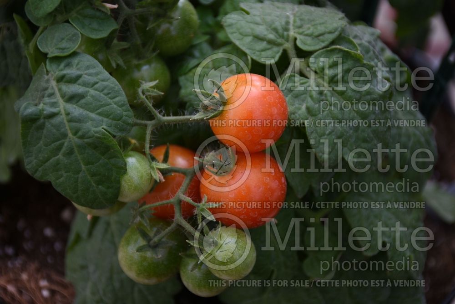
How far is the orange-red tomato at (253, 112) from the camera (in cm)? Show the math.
Edges: (251, 73), (251, 153)
True span ≈ 2.9 cm
Span in pixels = 153 − 73 = 80 px
Focal length ≈ 950 px
Depth = focal length × true span / span in pixels = 950 × 2.9 / 80 = 34.4 cm
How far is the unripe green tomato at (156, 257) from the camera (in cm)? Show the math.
Edges: (117, 249), (184, 249)
True span ≈ 2.6 cm
Span in pixels = 184 − 117 = 67 px
Depth = focal length × true span / span in pixels = 950 × 2.6 / 67 = 36.9 cm
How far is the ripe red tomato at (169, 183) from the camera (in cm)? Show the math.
Edges: (169, 144), (169, 219)
True span ≈ 2.9 cm
Span in pixels = 219 − 144 = 75 px
Depth = focal length × true span / span in pixels = 950 × 2.9 / 75 = 36.7 cm
